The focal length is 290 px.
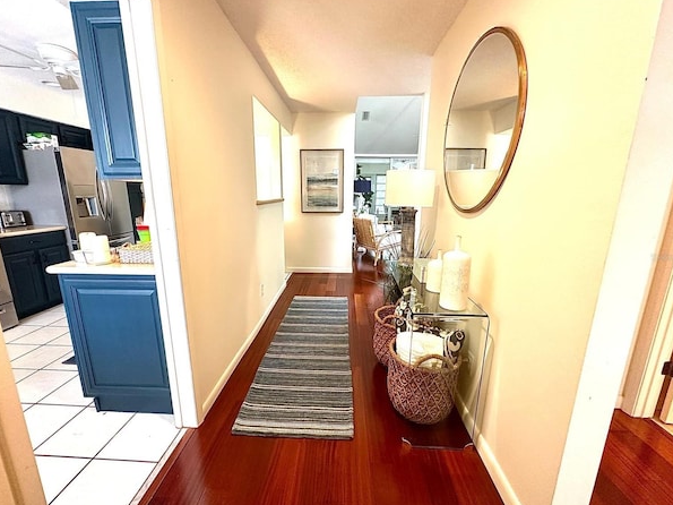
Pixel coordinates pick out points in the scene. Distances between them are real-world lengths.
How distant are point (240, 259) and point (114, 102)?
3.99 feet

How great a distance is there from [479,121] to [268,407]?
2.04 m

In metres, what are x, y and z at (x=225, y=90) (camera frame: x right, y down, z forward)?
(-0.75, -1.10, 1.93)

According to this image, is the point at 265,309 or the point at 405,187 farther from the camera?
the point at 265,309

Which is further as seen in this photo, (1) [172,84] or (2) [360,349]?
(2) [360,349]

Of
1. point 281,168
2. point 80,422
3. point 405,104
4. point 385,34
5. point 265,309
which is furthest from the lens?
point 405,104

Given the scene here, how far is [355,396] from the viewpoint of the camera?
1857mm

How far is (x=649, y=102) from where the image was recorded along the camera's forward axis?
28.6 inches

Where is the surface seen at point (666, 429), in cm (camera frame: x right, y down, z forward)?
(182, 98, 160)

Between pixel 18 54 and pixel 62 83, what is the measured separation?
2.54 feet

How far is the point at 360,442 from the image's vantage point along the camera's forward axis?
4.96ft

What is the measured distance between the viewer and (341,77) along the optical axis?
9.48 ft

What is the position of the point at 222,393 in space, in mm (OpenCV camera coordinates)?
(-756, 931, 1854)

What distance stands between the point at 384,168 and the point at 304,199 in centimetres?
586

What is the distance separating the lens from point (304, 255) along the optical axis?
4.66 metres

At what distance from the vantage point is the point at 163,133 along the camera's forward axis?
4.24 ft

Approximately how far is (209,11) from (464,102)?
1.59 metres

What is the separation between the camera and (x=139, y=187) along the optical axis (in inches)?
172

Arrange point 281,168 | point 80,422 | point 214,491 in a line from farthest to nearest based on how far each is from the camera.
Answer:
point 281,168 > point 80,422 > point 214,491

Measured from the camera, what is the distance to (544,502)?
3.25 feet

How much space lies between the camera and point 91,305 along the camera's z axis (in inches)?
61.1

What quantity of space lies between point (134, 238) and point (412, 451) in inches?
170

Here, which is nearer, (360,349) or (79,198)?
(360,349)
